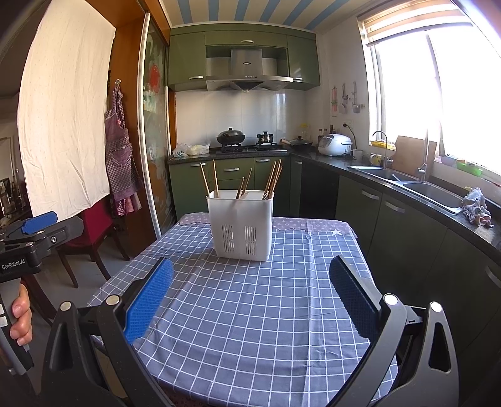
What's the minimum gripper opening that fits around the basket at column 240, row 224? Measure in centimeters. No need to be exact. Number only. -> 14
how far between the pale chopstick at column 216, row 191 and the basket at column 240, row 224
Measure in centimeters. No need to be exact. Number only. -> 10
